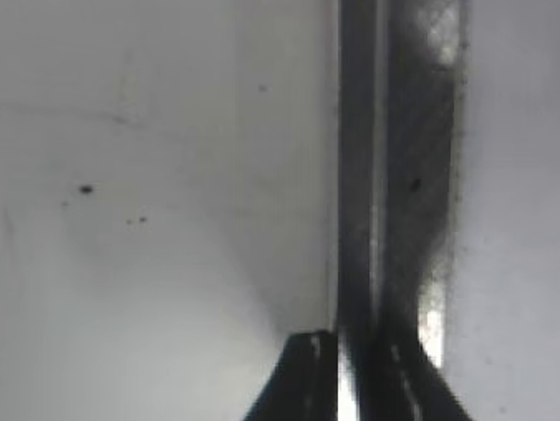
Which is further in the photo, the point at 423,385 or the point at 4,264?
the point at 4,264

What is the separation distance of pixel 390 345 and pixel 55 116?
5.6 centimetres

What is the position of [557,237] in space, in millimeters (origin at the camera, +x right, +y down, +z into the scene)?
(42, 4, 121)

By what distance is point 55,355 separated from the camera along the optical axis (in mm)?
131

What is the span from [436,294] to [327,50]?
0.135 ft

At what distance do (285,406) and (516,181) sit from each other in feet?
0.159

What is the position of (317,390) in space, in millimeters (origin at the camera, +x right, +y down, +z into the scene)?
(5, 22, 100)

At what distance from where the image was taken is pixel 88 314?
0.129 metres

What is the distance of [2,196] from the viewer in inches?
4.72

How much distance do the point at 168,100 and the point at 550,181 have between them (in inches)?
2.23

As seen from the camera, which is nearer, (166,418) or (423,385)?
(423,385)

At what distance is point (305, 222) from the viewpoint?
4.81 inches

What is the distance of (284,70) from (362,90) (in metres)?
0.011

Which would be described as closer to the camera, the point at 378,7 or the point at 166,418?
the point at 378,7

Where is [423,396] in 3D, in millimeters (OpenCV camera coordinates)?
(17, 22, 97)

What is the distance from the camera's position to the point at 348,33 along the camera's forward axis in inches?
4.34

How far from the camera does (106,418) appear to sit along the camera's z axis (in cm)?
13.6

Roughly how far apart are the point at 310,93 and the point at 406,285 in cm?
3.3

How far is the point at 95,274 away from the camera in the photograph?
12.6 centimetres

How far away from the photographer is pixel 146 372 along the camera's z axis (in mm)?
133

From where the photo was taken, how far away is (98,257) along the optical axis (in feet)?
0.409
